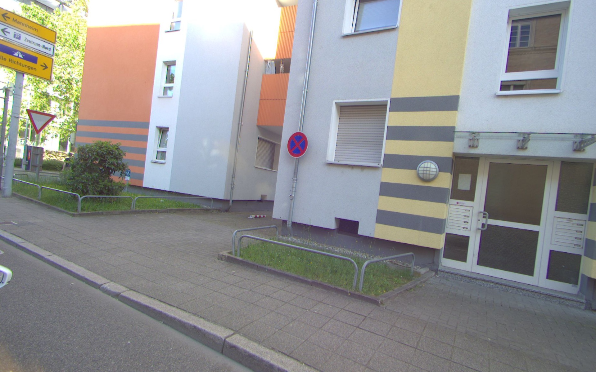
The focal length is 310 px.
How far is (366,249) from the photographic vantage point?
6.56 m

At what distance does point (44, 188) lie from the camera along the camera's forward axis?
10891mm

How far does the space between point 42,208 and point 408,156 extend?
32.0 feet

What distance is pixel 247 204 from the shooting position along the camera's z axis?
13641mm

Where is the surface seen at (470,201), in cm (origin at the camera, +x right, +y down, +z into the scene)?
(329, 13, 588)

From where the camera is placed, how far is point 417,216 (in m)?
5.89

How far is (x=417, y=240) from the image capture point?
5899 millimetres

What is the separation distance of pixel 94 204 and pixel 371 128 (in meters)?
7.88

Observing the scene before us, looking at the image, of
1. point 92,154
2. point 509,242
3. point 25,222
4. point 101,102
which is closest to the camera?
point 509,242

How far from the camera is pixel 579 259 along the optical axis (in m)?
5.09

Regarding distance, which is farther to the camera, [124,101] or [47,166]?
[47,166]

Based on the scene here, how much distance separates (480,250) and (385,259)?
1733 mm

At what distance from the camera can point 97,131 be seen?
1529 cm

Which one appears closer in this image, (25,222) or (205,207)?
(25,222)

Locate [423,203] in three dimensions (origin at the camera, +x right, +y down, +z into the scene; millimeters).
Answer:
(2398, 177, 5896)

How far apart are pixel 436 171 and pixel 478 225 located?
1264 millimetres

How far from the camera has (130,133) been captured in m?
14.2

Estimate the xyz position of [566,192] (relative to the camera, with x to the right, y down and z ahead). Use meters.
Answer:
(4.50, -0.03, 5.16)

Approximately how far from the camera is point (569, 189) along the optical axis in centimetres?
516

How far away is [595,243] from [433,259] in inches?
93.0

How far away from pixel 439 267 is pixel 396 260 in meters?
0.78

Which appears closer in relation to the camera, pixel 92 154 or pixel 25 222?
pixel 25 222

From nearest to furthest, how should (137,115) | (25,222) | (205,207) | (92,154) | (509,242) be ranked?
(509,242) < (25,222) < (92,154) < (205,207) < (137,115)
